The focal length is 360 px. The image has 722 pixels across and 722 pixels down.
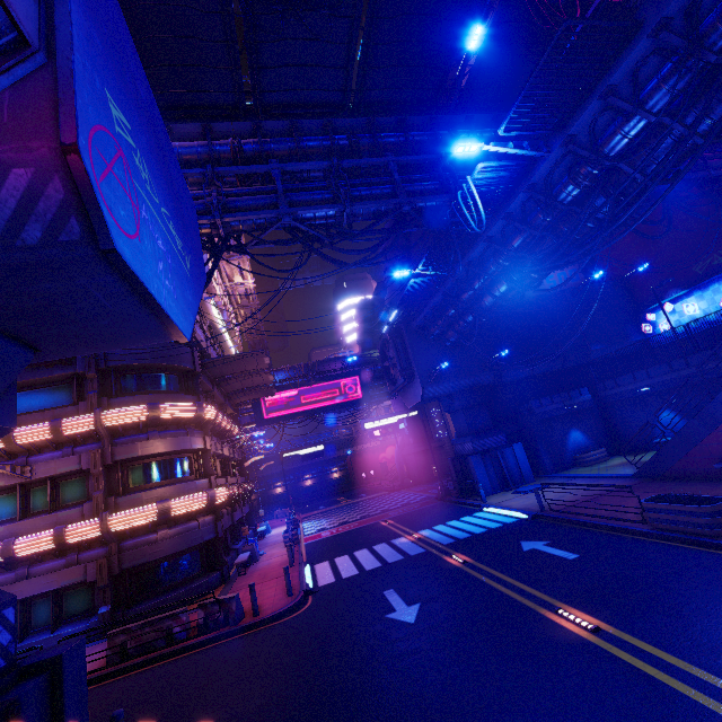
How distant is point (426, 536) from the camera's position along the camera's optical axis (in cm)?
1845

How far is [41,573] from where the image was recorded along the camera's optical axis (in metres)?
15.4

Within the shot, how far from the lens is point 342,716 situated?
6.91m

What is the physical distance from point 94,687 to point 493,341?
28223 millimetres

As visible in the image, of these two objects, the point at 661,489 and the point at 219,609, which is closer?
the point at 219,609

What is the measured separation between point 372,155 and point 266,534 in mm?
31038

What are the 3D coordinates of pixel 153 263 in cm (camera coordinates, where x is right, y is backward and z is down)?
(-330, -575, -155)

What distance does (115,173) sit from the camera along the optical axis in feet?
15.6

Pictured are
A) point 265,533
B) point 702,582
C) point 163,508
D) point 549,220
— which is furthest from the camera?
point 265,533

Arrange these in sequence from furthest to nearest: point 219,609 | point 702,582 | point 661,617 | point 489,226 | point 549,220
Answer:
point 489,226 > point 549,220 > point 219,609 > point 702,582 > point 661,617

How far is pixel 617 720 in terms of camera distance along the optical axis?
534 centimetres

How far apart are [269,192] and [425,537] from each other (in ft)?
58.7

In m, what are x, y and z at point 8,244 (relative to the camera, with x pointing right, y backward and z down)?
(-3.91, -4.00, -1.29)

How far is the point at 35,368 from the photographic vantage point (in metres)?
17.5

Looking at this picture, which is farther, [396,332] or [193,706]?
[396,332]

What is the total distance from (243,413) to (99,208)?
41.1 metres

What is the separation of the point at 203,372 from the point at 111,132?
20900 mm

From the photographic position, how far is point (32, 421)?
662 inches

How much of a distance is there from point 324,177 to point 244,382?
1899cm

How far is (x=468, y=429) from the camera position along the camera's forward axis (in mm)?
25859

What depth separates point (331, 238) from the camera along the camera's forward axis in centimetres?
1616

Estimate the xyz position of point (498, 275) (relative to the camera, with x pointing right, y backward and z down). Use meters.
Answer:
(6.76, -17.81, -4.20)
